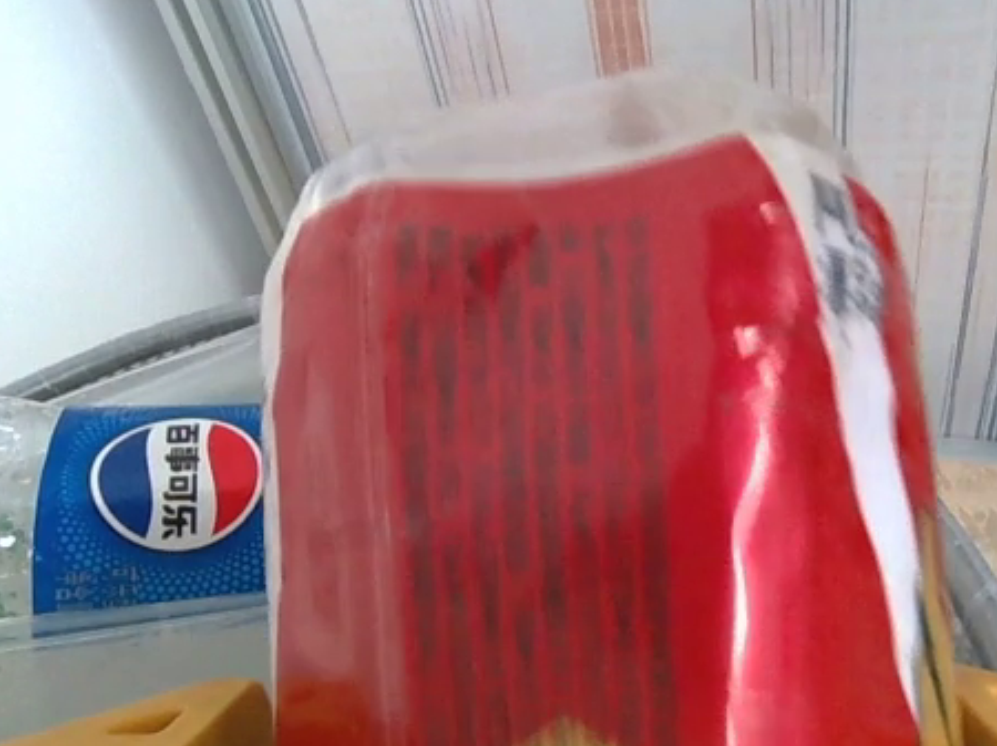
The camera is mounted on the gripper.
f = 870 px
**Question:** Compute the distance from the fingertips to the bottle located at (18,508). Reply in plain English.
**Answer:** The gap from the gripper tips to the bottle located at (18,508) is around 10 centimetres.

